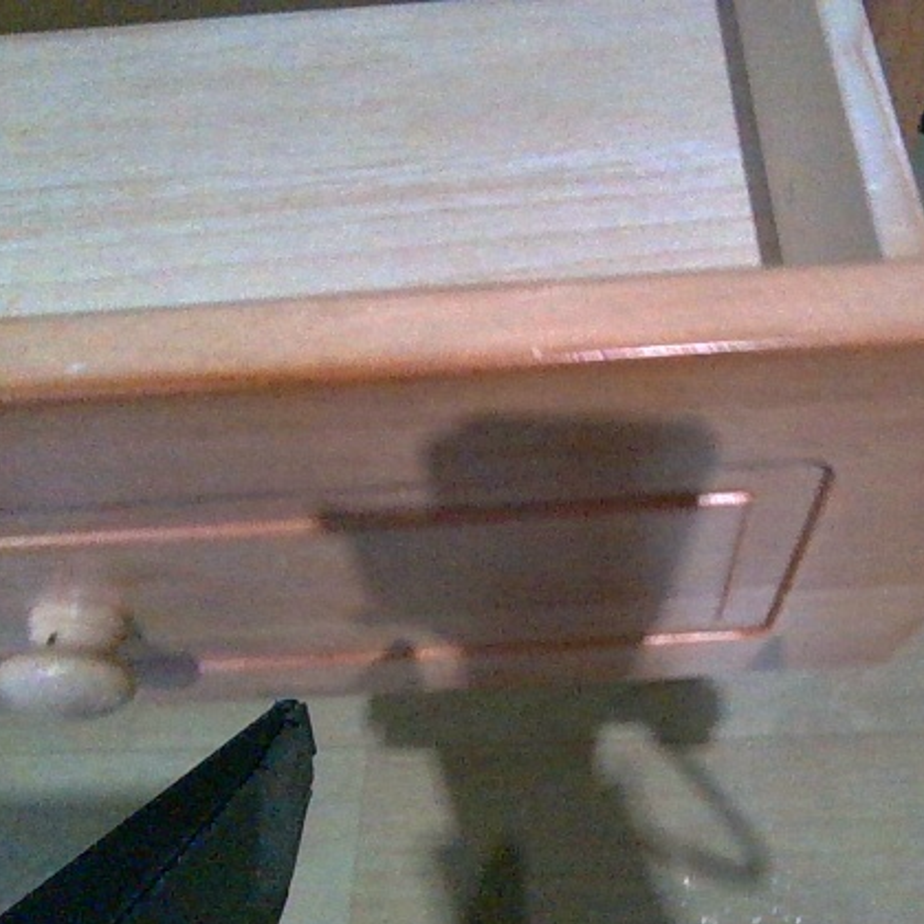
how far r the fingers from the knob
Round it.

13 cm

